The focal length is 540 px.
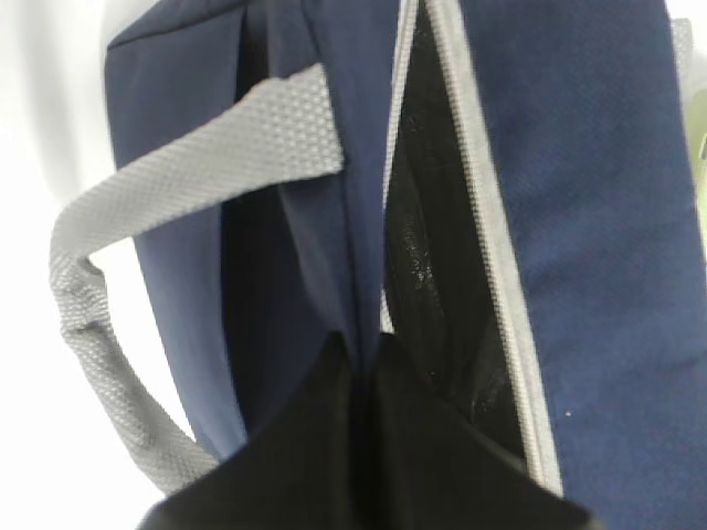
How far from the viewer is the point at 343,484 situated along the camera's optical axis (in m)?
0.064

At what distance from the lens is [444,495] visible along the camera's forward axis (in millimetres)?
61

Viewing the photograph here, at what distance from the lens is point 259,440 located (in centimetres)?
7.5

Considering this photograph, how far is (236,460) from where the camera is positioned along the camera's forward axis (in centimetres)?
6.9

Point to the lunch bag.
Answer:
[619,221]

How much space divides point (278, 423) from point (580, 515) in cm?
4.1

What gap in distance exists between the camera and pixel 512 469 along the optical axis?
0.227 ft

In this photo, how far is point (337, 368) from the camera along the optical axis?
9.8 cm

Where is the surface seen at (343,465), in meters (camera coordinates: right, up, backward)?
(-0.001, -0.028, -0.069)

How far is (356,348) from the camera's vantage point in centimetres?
10.5

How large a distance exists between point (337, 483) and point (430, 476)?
0.45 inches

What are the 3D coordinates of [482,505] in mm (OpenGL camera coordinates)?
(14, -28, -59)

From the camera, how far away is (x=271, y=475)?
0.065 meters
